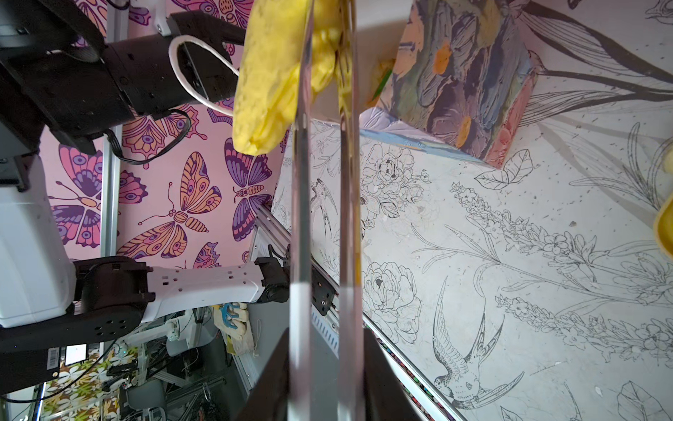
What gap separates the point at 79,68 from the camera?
0.174 meters

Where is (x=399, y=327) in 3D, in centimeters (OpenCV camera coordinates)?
(11.1, 19.3, 43.6)

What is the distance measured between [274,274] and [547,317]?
17.25 inches

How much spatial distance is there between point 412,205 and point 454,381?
25.6 centimetres

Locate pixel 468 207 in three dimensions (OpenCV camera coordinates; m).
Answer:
(0.192, -0.004, 0.358)

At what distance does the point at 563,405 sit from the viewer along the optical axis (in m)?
0.287

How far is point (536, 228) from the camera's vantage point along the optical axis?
303 millimetres

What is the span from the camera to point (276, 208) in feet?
2.458

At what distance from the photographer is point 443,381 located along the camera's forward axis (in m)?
0.383

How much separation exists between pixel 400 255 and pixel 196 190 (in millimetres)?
579

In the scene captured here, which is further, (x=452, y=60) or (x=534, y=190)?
(x=534, y=190)

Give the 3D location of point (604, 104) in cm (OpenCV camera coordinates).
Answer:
(28.5, -10.5, 26.4)

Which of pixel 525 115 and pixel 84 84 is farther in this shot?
pixel 525 115

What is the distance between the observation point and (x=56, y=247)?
9.79 inches

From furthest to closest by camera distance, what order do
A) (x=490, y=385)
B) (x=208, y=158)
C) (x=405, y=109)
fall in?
(x=208, y=158)
(x=490, y=385)
(x=405, y=109)

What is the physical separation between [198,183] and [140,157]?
142mm

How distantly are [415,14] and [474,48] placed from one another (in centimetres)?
8.2

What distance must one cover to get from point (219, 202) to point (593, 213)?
78.7 cm

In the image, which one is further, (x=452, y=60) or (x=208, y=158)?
(x=208, y=158)

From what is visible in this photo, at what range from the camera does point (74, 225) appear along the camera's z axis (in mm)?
528

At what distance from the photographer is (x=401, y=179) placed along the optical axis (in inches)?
17.17

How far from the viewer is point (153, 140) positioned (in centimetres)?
56.1

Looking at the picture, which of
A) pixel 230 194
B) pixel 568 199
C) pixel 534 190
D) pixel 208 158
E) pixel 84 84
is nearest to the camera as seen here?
pixel 84 84
